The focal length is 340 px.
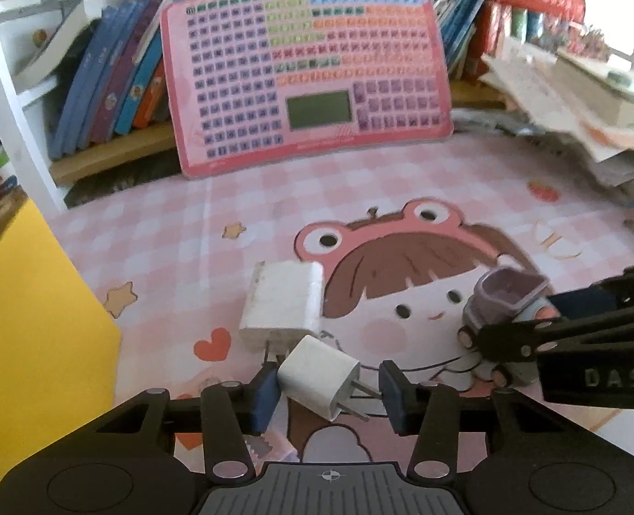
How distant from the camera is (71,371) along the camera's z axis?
144mm

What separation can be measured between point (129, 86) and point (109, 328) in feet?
1.108

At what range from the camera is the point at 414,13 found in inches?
12.60

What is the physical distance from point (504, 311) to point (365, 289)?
3.91 inches

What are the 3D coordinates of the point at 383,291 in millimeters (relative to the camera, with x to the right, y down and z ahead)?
(44, 22, 224)

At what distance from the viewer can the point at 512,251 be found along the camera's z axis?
241 mm

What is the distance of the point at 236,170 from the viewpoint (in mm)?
361

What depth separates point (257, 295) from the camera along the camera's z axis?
0.196 m

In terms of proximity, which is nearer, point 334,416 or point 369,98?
point 334,416

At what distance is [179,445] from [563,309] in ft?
0.709

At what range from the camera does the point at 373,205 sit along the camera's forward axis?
0.293 m

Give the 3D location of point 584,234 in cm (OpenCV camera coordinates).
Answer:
(24.8, -2.8, 25.0)

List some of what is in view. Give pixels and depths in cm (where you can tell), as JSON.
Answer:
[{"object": "small serrated packet", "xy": [262, 447], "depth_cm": 14.2}, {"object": "pink keyboard toy", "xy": [306, 74], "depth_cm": 33.6}, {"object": "small white plug adapter", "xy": [320, 377], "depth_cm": 13.5}, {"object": "yellow container", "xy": [18, 336]}, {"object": "larger white charger", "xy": [283, 307], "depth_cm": 18.8}]

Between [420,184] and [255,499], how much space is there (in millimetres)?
308

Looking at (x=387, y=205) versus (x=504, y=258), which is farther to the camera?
(x=387, y=205)

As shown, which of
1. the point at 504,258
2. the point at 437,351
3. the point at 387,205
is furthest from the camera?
the point at 387,205

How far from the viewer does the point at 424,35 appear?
1.087 feet

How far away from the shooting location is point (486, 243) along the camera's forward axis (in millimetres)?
249
